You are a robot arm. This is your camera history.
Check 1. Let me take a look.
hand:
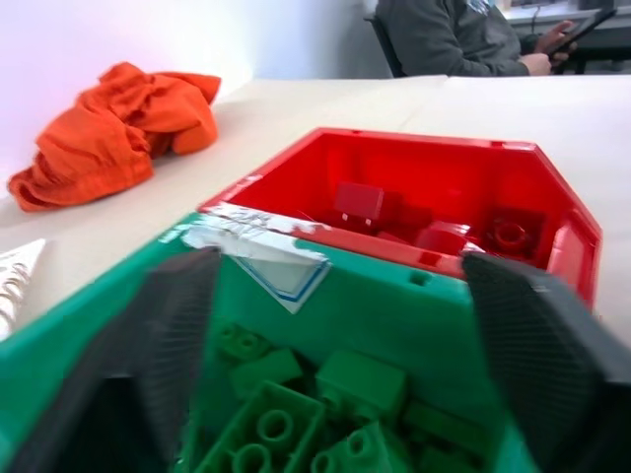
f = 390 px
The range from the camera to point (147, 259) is 0.176 m.
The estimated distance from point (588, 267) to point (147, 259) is 0.198 m.
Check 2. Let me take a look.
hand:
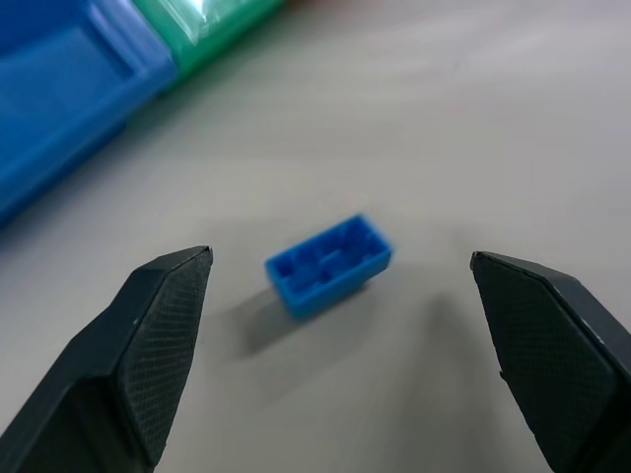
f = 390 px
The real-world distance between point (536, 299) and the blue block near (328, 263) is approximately 0.055 m.
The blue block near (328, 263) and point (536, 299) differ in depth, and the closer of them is point (536, 299).
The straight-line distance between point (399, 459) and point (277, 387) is 0.034 m.
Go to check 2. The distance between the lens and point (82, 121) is 0.115 m.
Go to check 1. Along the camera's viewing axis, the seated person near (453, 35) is 0.914 m out.
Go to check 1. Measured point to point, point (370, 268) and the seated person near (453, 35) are 0.957 m apart.
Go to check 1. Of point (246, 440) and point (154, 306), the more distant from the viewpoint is point (246, 440).
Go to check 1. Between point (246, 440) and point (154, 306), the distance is 0.113 m.
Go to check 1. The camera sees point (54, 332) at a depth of 0.153 m.
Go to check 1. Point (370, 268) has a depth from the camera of 0.154 m.
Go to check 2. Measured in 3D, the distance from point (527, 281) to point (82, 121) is 0.126 m.
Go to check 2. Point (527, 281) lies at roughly 0.075 m from the camera.
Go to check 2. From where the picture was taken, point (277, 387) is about 0.100 m away.
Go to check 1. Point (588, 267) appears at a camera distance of 0.172 m.
